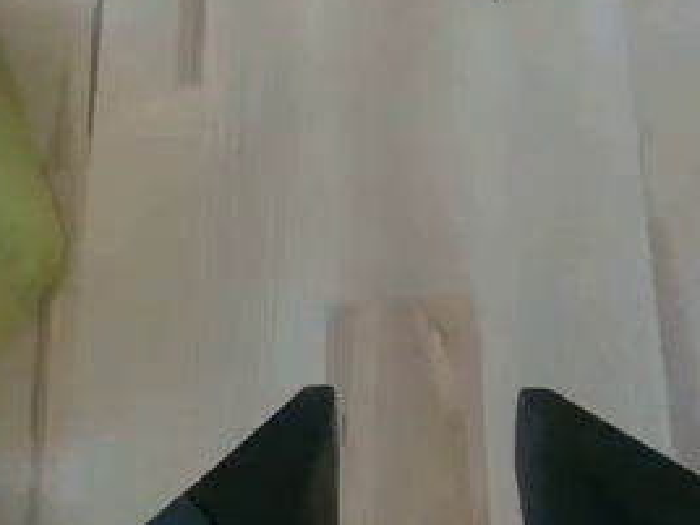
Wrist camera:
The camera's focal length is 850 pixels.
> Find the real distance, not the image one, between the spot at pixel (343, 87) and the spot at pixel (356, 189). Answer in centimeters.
3.4
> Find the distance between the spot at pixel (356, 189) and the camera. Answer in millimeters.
243
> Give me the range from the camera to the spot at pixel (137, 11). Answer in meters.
0.298
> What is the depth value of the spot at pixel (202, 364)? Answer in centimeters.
24.8
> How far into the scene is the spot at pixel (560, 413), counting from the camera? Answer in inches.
3.8
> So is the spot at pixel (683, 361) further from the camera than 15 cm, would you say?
Yes.
